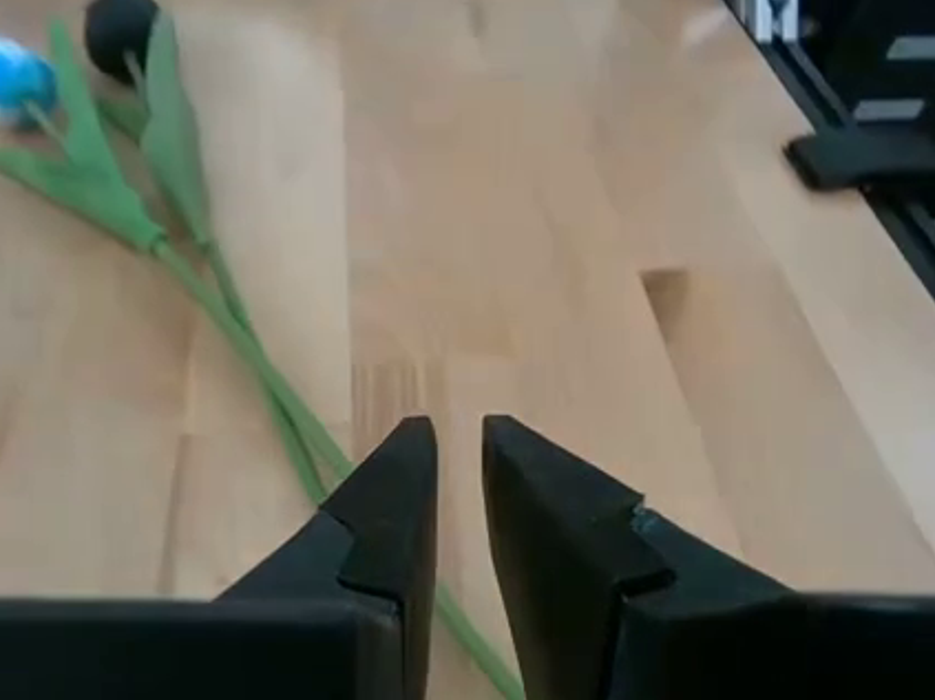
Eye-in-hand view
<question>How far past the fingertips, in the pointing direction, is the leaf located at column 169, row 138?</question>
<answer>16.1 centimeters.</answer>
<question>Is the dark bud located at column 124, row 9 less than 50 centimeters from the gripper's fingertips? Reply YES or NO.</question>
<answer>YES.</answer>
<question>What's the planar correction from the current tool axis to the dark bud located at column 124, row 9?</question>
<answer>11.4 centimeters left, 8.1 centimeters up.</answer>
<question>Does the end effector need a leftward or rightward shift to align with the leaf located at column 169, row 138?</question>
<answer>Left.</answer>
